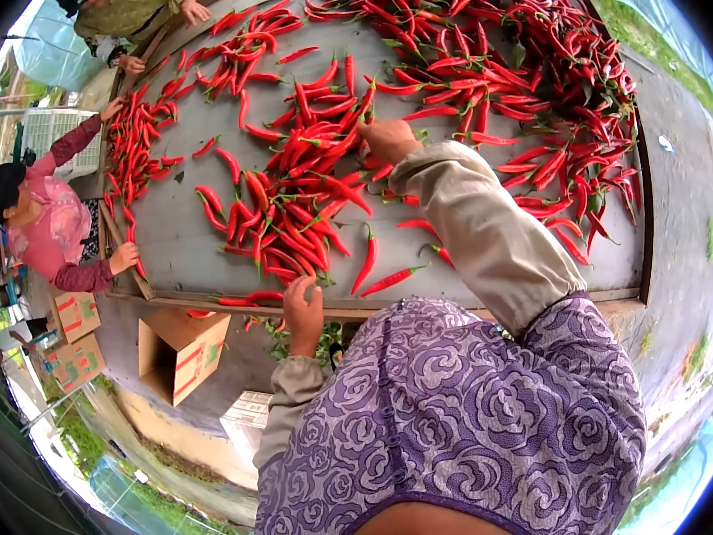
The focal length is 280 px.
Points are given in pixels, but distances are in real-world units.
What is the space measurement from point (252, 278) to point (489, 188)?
580mm

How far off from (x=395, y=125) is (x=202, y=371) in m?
1.720

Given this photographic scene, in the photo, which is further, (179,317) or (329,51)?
(179,317)

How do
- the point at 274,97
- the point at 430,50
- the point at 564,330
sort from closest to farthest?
the point at 564,330, the point at 430,50, the point at 274,97

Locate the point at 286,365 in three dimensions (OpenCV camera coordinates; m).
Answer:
(-0.121, 0.170, 0.442)

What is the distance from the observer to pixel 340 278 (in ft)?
1.994

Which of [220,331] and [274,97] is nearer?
[274,97]

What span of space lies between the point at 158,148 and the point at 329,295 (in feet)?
2.517

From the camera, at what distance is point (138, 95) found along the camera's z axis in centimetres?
65.9

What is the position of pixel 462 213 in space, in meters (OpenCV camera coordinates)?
(0.125, -0.063, 0.301)

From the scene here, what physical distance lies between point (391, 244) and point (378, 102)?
1.058 ft

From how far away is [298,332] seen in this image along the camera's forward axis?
0.478m

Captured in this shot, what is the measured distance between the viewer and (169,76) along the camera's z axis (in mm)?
634

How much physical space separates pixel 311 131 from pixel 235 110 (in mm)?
269

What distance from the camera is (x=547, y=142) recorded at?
1.490ft

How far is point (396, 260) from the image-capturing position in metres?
0.581

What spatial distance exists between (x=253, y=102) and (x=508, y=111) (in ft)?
2.006

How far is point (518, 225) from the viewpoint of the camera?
0.240m

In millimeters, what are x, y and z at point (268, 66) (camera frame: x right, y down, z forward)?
(-226, -531, 550)

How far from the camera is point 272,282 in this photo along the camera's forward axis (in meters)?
0.650

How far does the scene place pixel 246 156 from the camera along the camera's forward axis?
1.998 ft

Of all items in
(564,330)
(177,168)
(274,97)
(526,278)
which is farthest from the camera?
(177,168)

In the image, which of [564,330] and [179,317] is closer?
[564,330]
